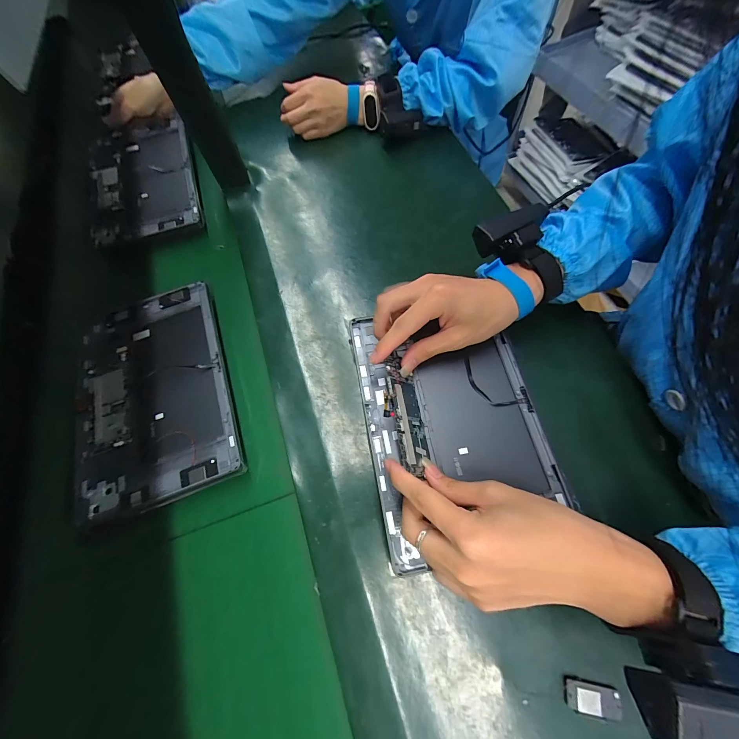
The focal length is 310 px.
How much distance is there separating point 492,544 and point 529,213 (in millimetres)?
314

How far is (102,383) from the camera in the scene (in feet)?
1.191

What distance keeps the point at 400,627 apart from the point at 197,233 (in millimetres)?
545

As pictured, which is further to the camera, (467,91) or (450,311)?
(467,91)

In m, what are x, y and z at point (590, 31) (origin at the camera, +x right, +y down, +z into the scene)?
(0.555, -0.850, 0.786)

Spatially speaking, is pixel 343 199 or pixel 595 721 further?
pixel 343 199

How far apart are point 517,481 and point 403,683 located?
19.2cm

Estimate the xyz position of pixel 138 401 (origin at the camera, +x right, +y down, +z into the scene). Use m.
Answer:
(-0.261, 0.036, 0.352)

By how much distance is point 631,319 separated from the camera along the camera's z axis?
33.8 cm

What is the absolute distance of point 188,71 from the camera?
369 millimetres

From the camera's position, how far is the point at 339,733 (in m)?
0.258

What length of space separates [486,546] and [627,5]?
124.7cm

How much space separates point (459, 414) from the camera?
1.053 feet

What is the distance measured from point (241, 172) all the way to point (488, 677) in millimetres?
671

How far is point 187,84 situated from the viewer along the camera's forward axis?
379mm

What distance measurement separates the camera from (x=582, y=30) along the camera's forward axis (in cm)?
80.0

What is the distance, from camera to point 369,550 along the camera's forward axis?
29.2cm

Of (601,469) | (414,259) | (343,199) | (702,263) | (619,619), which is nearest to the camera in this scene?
(619,619)

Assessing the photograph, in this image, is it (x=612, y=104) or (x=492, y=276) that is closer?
(x=492, y=276)

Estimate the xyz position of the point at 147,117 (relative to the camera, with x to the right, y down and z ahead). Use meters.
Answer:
(-0.358, -0.405, 0.503)

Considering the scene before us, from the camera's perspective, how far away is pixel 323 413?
13.76 inches

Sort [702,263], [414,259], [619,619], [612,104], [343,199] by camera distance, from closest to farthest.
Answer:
[619,619] < [702,263] < [414,259] < [343,199] < [612,104]

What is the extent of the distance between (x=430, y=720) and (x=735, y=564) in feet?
0.806
